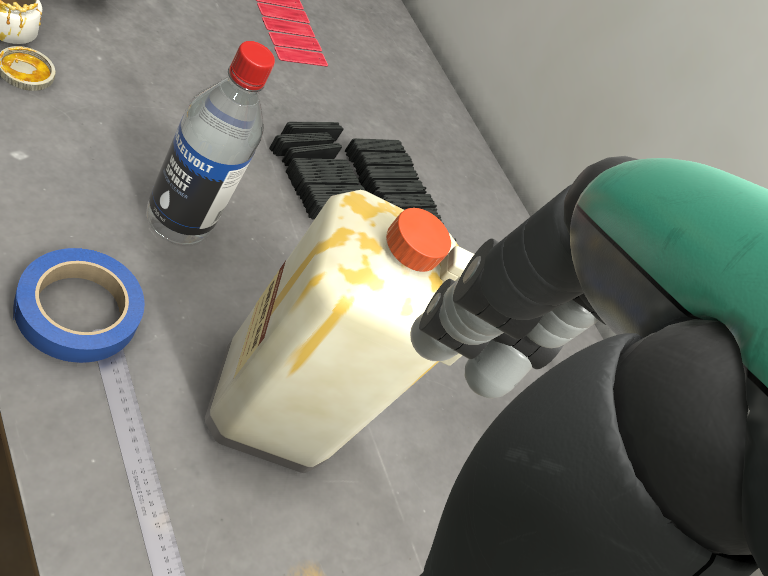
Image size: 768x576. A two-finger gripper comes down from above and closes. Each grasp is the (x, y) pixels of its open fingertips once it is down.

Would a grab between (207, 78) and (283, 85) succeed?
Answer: Yes

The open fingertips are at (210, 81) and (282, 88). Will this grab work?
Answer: Yes

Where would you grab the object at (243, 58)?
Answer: [[217, 64], [274, 94]]

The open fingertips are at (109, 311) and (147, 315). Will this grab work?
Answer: Yes

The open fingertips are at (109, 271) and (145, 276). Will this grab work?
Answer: No

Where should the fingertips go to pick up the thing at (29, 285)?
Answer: [[105, 316], [148, 329]]

